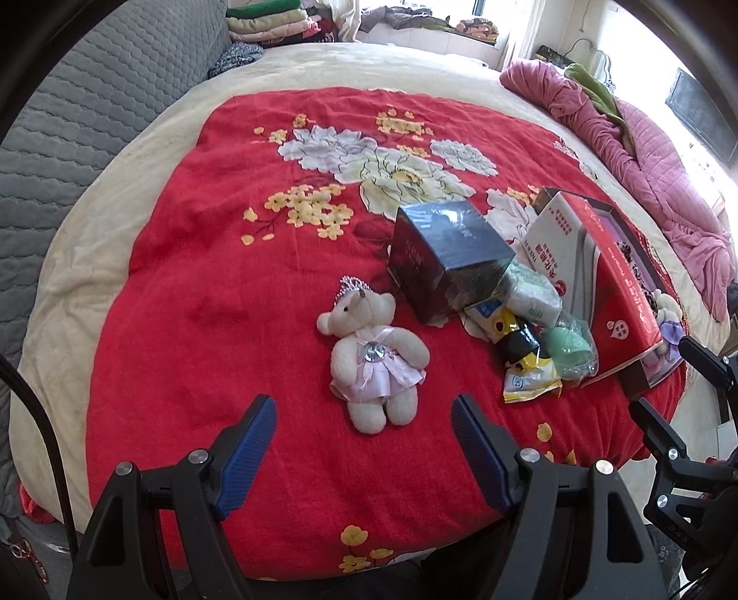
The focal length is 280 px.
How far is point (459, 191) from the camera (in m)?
0.314
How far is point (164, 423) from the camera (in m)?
0.162
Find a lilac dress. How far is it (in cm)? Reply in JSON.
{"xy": [383, 374], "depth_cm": 18.1}
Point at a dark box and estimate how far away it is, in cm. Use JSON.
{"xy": [449, 259], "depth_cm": 18.6}
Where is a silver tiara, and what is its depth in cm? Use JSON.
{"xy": [349, 284], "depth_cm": 21.8}
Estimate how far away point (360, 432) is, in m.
0.182
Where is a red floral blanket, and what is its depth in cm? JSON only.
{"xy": [290, 188], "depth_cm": 29.4}
